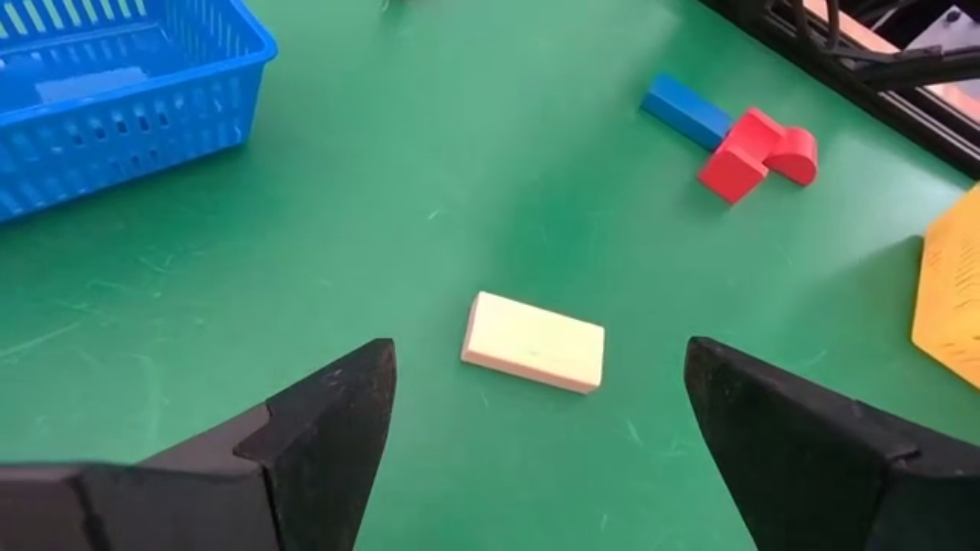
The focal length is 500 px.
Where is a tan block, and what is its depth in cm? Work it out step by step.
Pixel: (529, 342)
Endpoints: (468, 325), (601, 361)
Apparent span = sqrt((601 - 468)^2 + (361 - 325)^2) = 138 px
Actual span: about 6.1 cm
Depth = focal length * actual span / apparent span = 500 * 6.1 / 138 = 22.1 cm
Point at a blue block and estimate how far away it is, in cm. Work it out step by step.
Pixel: (671, 101)
Endpoints: (676, 130), (697, 96)
Apparent span = sqrt((697 - 676)^2 + (130 - 96)^2) = 40 px
Actual span: about 2.9 cm
Depth = focal length * actual span / apparent span = 500 * 2.9 / 40 = 36.2 cm
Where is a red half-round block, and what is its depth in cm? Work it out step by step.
Pixel: (790, 159)
Endpoints: (786, 175), (809, 132)
Apparent span = sqrt((809 - 786)^2 + (175 - 132)^2) = 49 px
Actual span: about 3.5 cm
Depth = focal length * actual span / apparent span = 500 * 3.5 / 49 = 35.7 cm
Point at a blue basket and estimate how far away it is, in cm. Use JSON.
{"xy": [86, 71], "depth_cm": 22.5}
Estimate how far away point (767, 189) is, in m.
0.339
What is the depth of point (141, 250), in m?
0.198
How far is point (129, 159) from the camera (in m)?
0.194
